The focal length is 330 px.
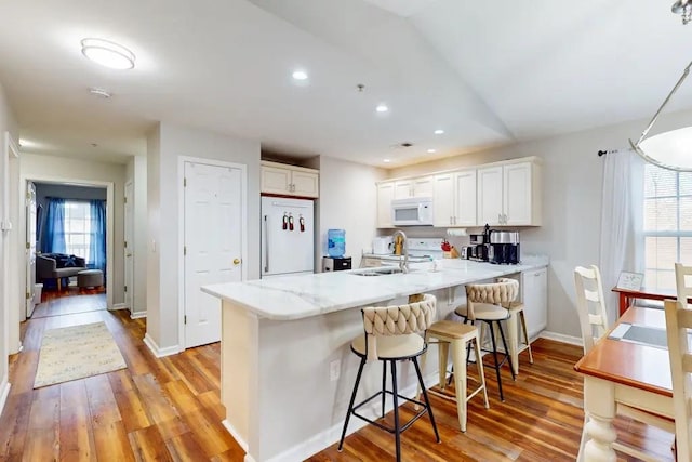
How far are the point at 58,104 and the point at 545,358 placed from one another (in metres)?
5.23

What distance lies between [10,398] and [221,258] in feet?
6.54

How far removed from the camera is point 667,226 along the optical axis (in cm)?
333

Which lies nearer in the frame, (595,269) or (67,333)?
(595,269)

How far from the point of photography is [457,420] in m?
2.25

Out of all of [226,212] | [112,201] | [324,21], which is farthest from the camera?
[112,201]

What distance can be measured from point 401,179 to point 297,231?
1.87 meters

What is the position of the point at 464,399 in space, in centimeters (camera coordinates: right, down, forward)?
(76, 109, 214)

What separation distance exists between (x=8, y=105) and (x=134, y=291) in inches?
118

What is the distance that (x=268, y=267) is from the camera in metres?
4.41

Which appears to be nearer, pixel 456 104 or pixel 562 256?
pixel 456 104

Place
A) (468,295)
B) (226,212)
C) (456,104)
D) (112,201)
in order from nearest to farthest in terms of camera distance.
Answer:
(468,295)
(456,104)
(226,212)
(112,201)

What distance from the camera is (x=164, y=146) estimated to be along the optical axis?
11.4 ft

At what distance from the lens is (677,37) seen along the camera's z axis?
2451 mm

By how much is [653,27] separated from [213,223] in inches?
167

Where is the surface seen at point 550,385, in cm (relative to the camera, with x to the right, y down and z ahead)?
(170, 129, 276)

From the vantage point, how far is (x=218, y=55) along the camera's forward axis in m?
2.19

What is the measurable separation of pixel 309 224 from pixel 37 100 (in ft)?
10.3

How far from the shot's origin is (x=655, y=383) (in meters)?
1.19

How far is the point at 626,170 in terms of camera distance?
343cm

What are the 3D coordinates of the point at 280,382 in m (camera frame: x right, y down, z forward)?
(-0.36, 0.83, 1.81)

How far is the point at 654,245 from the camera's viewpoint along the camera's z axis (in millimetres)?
3396
